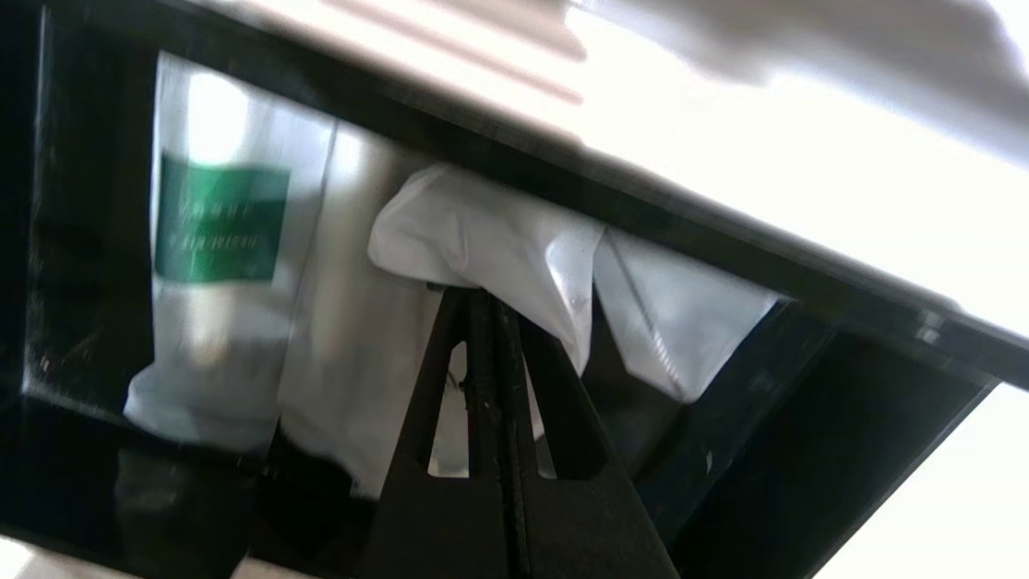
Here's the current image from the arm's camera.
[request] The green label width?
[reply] roughly 2.5 cm
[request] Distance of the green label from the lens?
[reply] roughly 12.6 cm
